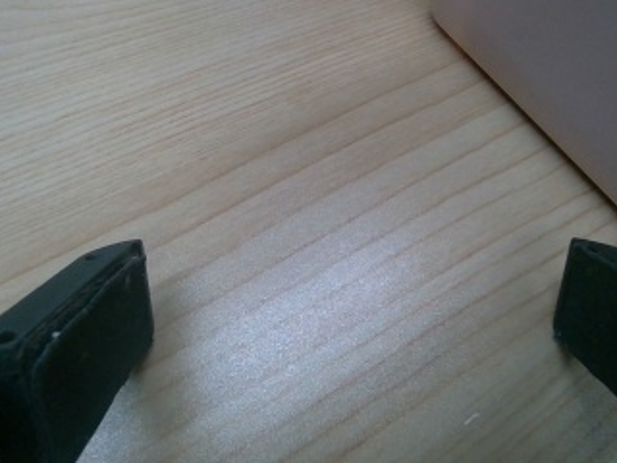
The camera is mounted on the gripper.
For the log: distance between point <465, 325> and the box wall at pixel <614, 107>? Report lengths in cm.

They're about 6.9 cm apart.

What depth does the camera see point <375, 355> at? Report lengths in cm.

Around 10.1 cm.

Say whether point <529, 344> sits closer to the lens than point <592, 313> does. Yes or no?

No.

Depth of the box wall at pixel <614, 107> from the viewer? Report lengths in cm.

The depth is 10.9 cm.

